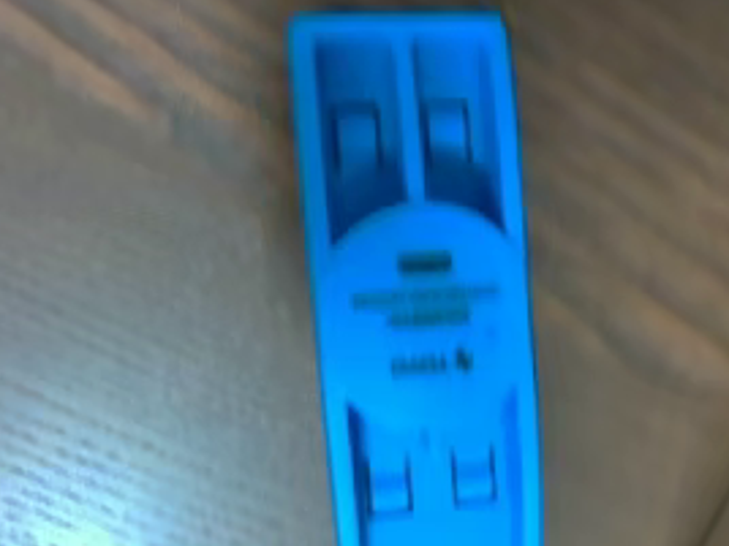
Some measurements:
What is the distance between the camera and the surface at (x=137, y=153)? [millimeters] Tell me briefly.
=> The surface at (x=137, y=153) lies at roughly 230 millimeters from the camera.
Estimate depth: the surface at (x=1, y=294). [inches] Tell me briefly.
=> Seen from the camera, the surface at (x=1, y=294) lies at a depth of 9 inches.
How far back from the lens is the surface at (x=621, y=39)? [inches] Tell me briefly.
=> The surface at (x=621, y=39) has a depth from the camera of 9 inches.
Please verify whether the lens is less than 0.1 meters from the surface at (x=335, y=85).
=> no
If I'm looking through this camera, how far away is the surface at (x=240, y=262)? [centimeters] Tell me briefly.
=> Looking through the camera, the surface at (x=240, y=262) is about 23 centimeters away.
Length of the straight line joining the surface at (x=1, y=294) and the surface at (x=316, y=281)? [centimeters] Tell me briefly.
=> The distance of the surface at (x=1, y=294) from the surface at (x=316, y=281) is about 8 centimeters.
